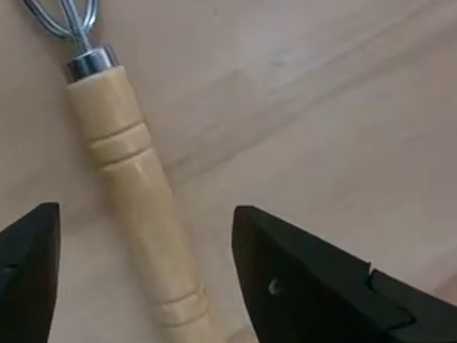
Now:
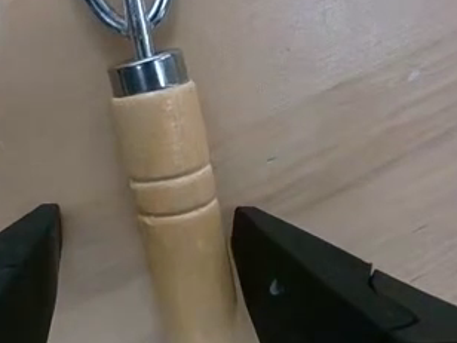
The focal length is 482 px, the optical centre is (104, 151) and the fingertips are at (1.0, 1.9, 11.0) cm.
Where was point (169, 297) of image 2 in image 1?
[130, 230]
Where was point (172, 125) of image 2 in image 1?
[113, 96]
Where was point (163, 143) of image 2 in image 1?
[108, 110]
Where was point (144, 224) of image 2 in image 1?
[104, 173]
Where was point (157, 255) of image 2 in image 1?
[116, 198]
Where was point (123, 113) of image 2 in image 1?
[76, 94]
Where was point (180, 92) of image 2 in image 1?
[114, 73]
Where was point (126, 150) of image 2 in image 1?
[82, 121]
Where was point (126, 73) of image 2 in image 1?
[74, 65]
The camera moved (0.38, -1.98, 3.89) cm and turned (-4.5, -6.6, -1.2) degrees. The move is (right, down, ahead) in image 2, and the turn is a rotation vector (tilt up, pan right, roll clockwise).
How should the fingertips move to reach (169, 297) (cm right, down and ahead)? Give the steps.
Same point in image 1: (130, 230)
Lens distortion: small
With the camera's turn undone = (130, 230) rotated by (4.5, 6.6, 1.2) degrees = (184, 193)
Disparity in y = 193 - 297 = -104 px
Pixels from centre = 193 - 151 = 42 px
Depth = (focal length × move down - pixels from centre × move ahead) / disparity = (482 × (-1.98) - 42 × 3.89) / (-104) = (-954.36 - 163.38) / (-104) = -1117.74 / (-104) = 10.7 cm
Right of the camera = (x - centre x) × depth / focal length = (169 - 104) × 10.7 / 482 = 1.4 cm
Down from the camera = (y - centre y) × depth / focal length = (297 - 151) × 10.7 / 482 = 3.2 cm
Offset = (right, down, depth) - fingertips = (1.4, 3.2, 10.7) - (1.0, 1.9, 11.0) = (0.4, 1.3, -0.3) cm
Between the fingers? maybe
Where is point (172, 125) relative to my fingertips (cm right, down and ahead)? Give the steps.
Same point in image 1: (113, 96)
Lens distortion: small
With the camera's turn undone = (113, 96) rotated by (4.5, 6.6, 1.2) degrees = (171, 57)
Disparity in y = 57 - 125 = -68 px
Pixels from centre = 57 - 151 = -94 px
Depth = (focal length × move down - pixels from centre × move ahead) / disparity = (482 × (-1.98) - (-94) × 3.89) / (-68) = (-954.36 - (-365.66)) / (-68) = -588.7 / (-68) = 8.7 cm
Right of the camera = (x - centre x) × depth / focal length = (172 - 104) × 8.7 / 482 = 1.2 cm
Down from the camera = (y - centre y) × depth / focal length = (125 - 151) × 8.7 / 482 = -0.5 cm
Offset = (right, down, depth) - fingertips = (1.2, -0.5, 8.7) - (1.0, 1.9, 11.0) = (0.2, -2.4, -2.3) cm
Between the fingers? no
